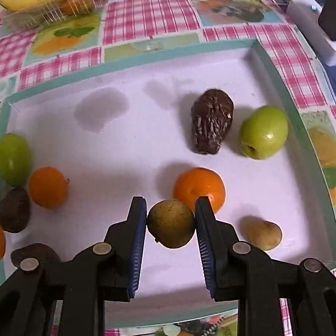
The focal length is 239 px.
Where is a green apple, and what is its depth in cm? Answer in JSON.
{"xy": [12, 157], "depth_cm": 18.7}
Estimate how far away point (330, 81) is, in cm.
22.5
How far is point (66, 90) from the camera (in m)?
0.238
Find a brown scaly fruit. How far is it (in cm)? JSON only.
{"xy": [212, 120], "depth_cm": 18.7}
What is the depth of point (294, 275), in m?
0.064
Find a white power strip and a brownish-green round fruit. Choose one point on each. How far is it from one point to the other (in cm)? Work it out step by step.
White power strip: at (321, 31), depth ≈ 23.2 cm
Brownish-green round fruit: at (171, 223), depth ≈ 10.8 cm
Offset across the image ≈ 26.3 cm
Depth offset = 23.2 − 10.8 = 12.4 cm
Distance = √(offset across the image² + depth offset²) = √(26.3² + 12.4²) = 29.1 cm
